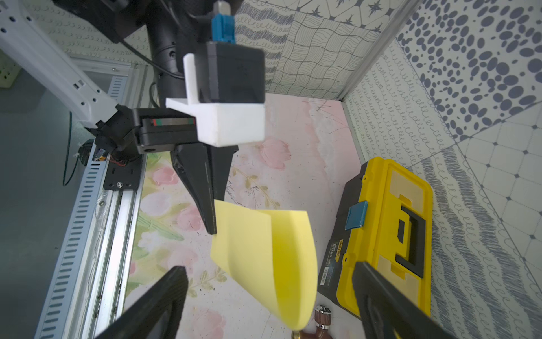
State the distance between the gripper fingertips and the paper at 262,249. 1.4 centimetres.
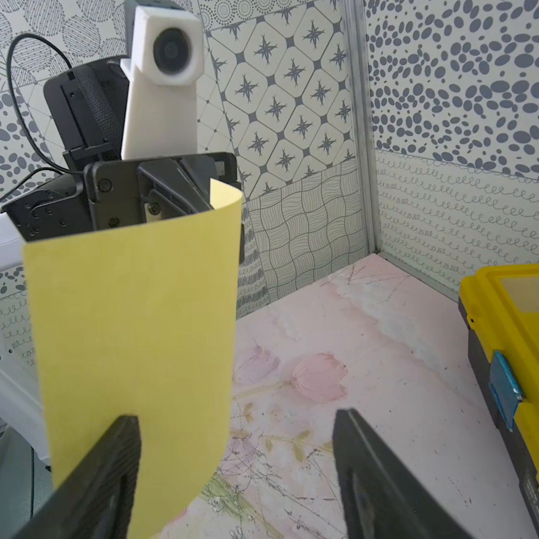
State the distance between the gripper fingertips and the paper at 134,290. 4.8 centimetres.
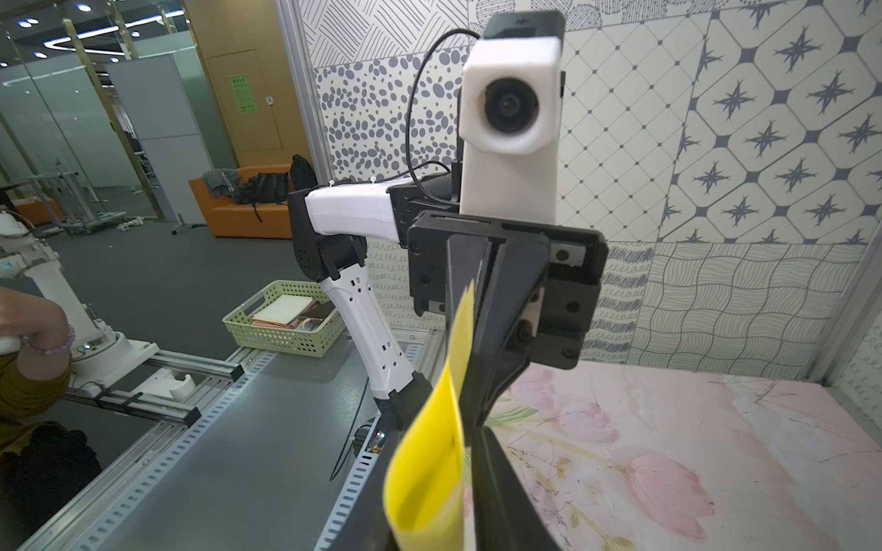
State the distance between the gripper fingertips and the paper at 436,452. 3.2 centimetres.
